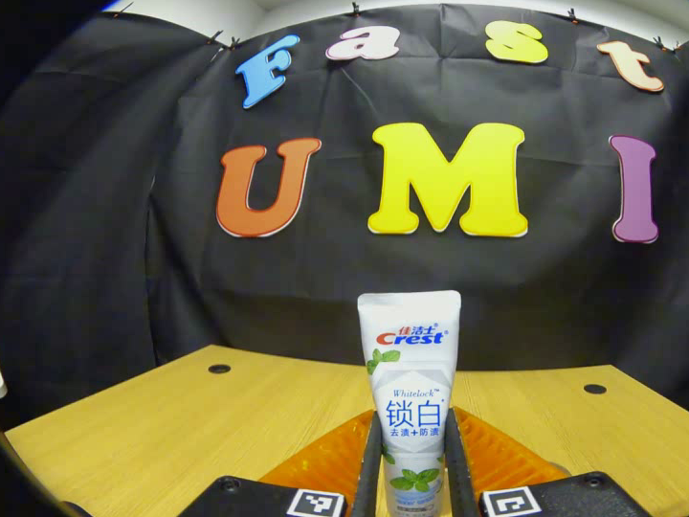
Any idea how far the spot at 530,106 is from the spot at 477,132 in millimeters? No need to be exact. Just the number.
Answer: 174
Let me know the depth of the spot at 443,63. Measure in millimeters. No need to be exact. Just the number.
Answer: 618
200 mm — is the spot at 530,106 closer than that to the camera? Write 1 for yes and 0 for no.
Answer: 0
Compare the spot at 418,494 with the spot at 229,377: which one is closer to the camera?
Answer: spot at 418,494
